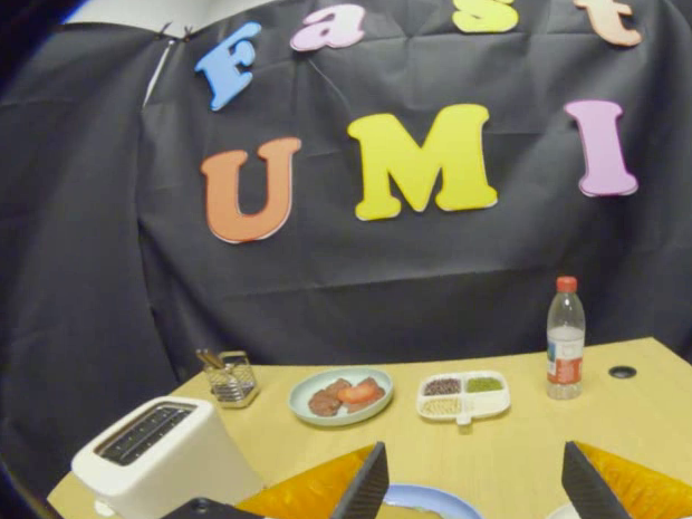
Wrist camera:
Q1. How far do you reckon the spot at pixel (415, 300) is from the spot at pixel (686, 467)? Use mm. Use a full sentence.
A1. The spot at pixel (686, 467) lies at a distance from the spot at pixel (415, 300) of about 725 millimeters.

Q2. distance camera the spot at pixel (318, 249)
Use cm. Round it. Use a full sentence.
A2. In this image, the depth of the spot at pixel (318, 249) is roughly 94 centimeters.

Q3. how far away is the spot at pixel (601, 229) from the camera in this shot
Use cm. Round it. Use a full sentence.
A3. The distance from the camera to the spot at pixel (601, 229) is 73 centimeters.

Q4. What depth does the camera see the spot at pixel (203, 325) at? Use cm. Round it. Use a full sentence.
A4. The range from the camera to the spot at pixel (203, 325) is 105 centimeters.

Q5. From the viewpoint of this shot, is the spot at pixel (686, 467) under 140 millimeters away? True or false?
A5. false

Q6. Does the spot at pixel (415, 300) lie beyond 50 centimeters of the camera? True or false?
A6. true

